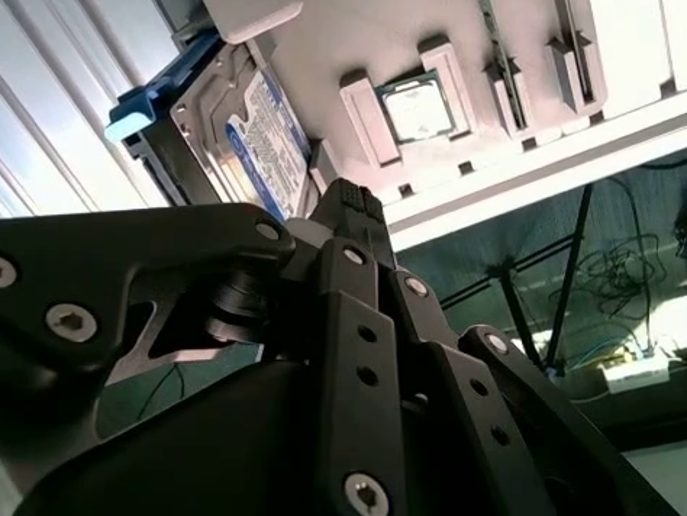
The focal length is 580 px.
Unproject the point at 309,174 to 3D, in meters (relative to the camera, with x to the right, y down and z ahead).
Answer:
(-0.019, -0.047, 0.321)

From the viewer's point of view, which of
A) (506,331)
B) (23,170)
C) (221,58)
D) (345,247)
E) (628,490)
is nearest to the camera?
(628,490)

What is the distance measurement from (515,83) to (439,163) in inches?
2.66

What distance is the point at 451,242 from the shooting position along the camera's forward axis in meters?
1.36

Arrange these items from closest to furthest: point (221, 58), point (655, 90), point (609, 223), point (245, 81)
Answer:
1. point (221, 58)
2. point (245, 81)
3. point (655, 90)
4. point (609, 223)

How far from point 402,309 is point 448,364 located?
0.02 meters

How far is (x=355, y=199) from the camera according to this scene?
6.12 inches

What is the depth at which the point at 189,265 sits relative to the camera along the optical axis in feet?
0.32

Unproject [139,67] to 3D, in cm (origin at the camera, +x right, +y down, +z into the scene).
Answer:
(-12.1, -11.3, 33.2)

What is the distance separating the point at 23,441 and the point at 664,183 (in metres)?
1.44

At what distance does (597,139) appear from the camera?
35.8cm

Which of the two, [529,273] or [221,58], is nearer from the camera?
[221,58]

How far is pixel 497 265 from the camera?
1.40 meters

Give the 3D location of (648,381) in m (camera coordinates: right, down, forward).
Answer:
(0.839, 0.342, 1.617)

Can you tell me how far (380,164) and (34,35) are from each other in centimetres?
21.7

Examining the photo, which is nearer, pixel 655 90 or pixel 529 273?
pixel 655 90

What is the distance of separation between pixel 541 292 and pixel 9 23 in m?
1.33

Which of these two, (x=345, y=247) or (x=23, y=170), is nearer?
(x=345, y=247)

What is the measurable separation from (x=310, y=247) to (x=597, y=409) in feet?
5.82

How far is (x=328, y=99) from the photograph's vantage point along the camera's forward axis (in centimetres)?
33.4

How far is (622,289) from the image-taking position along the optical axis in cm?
143.7

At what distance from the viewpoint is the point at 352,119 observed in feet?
1.09

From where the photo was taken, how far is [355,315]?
0.10 meters
